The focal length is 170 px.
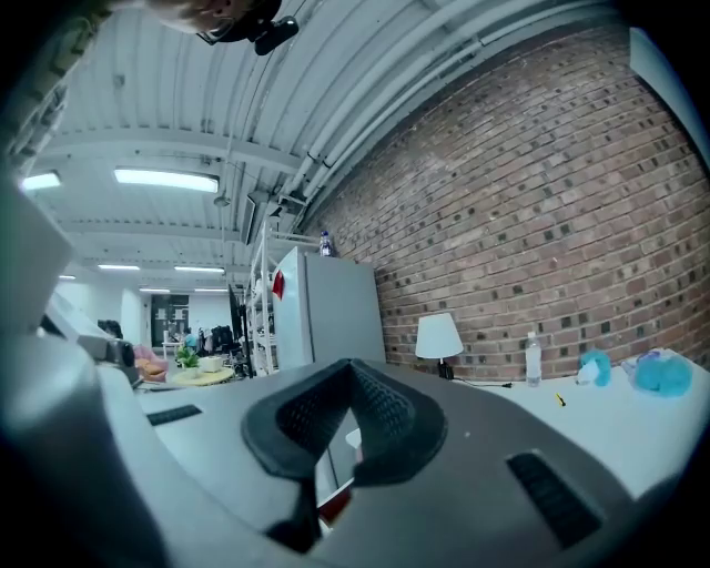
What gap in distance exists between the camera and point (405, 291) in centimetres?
100.3

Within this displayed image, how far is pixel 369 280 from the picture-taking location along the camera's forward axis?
108.9 cm

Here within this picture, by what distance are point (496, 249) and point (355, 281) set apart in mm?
757

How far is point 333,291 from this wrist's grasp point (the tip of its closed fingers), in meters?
0.79

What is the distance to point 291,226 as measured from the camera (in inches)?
92.09

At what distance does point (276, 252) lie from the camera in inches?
62.38

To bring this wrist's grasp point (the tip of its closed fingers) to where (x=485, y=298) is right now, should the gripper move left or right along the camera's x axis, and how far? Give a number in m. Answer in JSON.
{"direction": "right", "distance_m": 0.617}

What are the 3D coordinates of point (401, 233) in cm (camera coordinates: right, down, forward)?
(32.0, -28.3, 104.2)

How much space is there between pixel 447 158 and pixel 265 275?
1.46 m

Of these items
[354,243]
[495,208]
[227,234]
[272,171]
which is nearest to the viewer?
[495,208]

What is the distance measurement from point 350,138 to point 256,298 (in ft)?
5.58

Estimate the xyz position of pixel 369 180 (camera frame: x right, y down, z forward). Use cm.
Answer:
(15.5, -81.6, 129.4)

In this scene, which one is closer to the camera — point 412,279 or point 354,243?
point 412,279

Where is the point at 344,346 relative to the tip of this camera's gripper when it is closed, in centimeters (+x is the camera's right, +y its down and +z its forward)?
(-3.1, 31.3, 73.7)

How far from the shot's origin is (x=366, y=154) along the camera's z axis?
4.406 feet

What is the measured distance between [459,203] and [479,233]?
0.641 feet

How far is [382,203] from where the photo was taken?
118.1 centimetres

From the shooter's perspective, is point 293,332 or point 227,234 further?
point 227,234

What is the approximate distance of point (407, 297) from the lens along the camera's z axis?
986 millimetres

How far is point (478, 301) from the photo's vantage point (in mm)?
666

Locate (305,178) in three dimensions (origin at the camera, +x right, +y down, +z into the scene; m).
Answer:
(-0.529, -1.143, 1.736)

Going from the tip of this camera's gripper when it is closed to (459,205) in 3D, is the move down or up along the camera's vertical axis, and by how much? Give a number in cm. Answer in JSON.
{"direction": "up", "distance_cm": 42.2}

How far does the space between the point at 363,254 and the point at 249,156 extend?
1482mm

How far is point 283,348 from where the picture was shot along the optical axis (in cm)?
92.9

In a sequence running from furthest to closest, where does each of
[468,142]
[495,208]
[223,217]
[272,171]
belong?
[223,217], [272,171], [468,142], [495,208]

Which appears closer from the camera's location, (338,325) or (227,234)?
(338,325)

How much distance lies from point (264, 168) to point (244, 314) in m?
2.14
